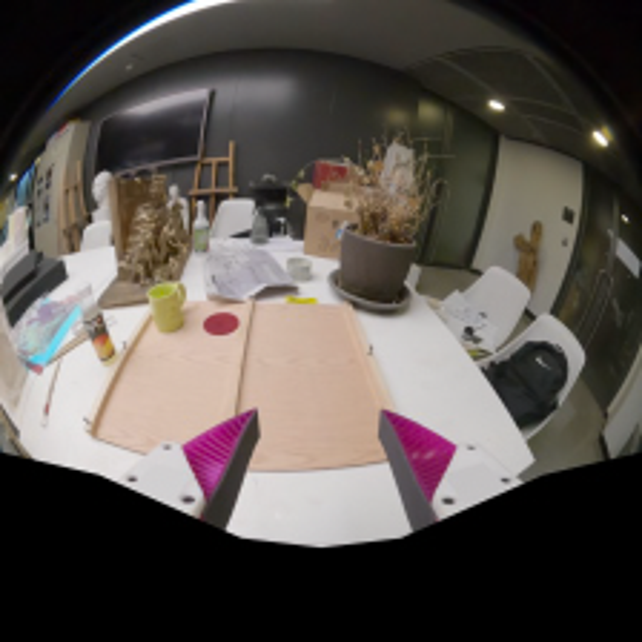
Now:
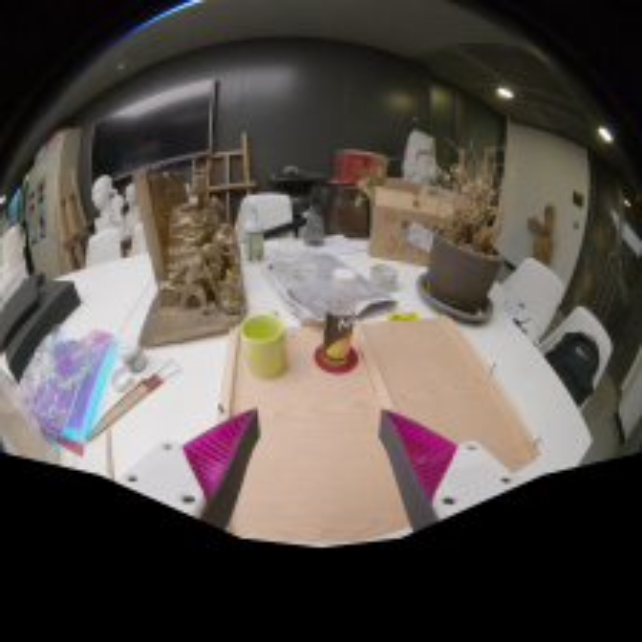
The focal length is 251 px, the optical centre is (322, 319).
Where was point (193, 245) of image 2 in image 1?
[144, 234]
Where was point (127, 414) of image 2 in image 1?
[75, 348]
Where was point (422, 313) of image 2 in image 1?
[324, 299]
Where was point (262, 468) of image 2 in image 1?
[133, 387]
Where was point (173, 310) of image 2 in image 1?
[124, 284]
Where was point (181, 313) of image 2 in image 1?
[128, 286]
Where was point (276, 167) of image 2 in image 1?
[256, 175]
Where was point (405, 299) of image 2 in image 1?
[314, 287]
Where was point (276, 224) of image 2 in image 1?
[247, 227]
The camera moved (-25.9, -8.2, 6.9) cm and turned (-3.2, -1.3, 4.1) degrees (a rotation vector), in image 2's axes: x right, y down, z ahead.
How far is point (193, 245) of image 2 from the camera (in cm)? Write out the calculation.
Same point in image 1: (144, 234)
Lens distortion: too large to triangulate
Depth ≈ 57.1 cm
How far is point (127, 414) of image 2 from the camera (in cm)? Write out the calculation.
Same point in image 1: (75, 348)
Lens distortion: too large to triangulate
Depth ≈ 33.9 cm
